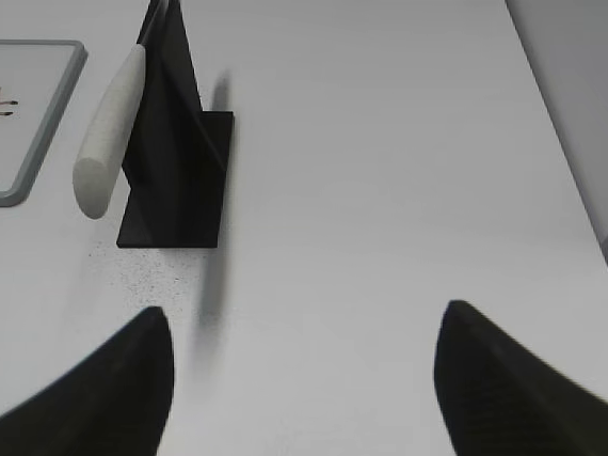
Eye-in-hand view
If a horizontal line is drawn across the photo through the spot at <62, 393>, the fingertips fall above it.
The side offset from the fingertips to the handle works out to 10.4cm left.
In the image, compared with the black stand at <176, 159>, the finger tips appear lower.
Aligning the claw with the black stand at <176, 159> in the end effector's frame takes 9.6cm left and 4.1cm down.
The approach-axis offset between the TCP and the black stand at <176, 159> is 29.9cm.
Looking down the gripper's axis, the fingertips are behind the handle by 17.8cm.
